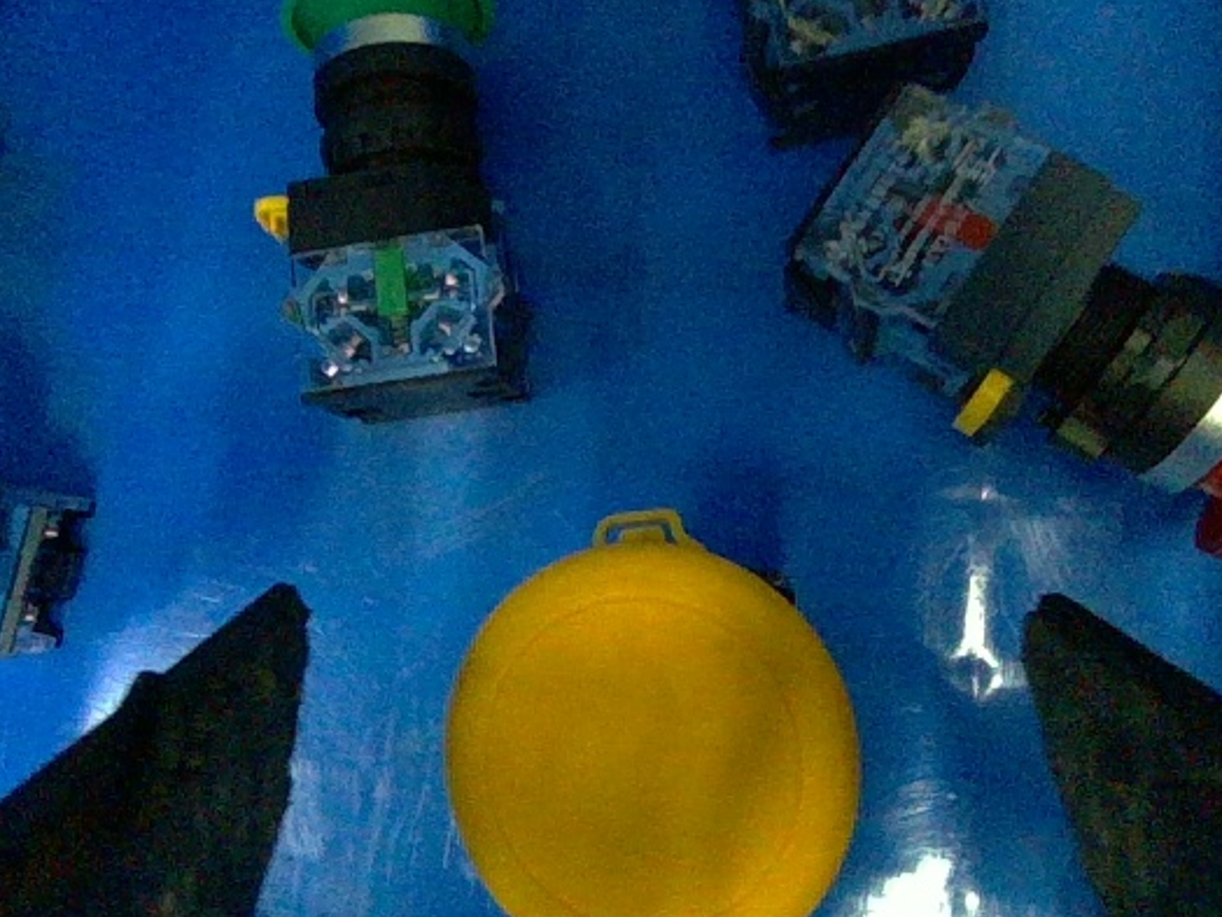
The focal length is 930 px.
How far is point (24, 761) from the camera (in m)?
0.167
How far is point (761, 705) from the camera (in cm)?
7.9
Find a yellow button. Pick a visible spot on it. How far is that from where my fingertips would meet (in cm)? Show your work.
Where the fingertips would meet: at (650, 604), depth ≈ 10.2 cm
Yellow button: at (656, 766), depth ≈ 8.0 cm
Forward = object depth − fingertip depth = 8.0 − 10.2 = -2.2 cm
Right of the fingertips ≈ -0.1 cm
Down from the fingertips ≈ 0.9 cm
Straight-line distance = √(forward² + right² + down²) = √((-2.2)² + (-0.1)² + 0.9²) = 2.4 cm
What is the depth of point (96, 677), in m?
0.168
